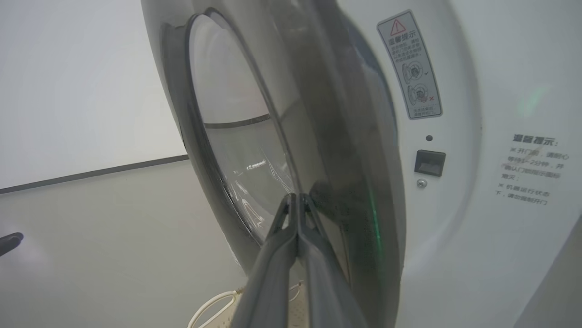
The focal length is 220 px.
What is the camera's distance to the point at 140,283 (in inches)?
28.99

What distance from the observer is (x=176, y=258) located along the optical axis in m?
0.816

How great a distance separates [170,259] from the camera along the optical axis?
32.19 inches

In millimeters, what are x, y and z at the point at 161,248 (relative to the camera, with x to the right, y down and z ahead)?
(-512, 269, 882)

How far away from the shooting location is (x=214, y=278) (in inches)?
27.90

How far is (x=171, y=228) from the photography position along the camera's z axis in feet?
3.249

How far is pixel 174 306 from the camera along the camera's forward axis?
63.5cm

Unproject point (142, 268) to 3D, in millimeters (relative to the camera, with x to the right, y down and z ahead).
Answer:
(-534, 316, 798)

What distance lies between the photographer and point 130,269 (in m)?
0.803

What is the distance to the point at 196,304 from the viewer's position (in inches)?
24.74

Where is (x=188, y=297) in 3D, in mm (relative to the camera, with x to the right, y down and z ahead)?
(-302, 347, 658)

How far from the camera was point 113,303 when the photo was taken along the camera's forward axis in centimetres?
67.6
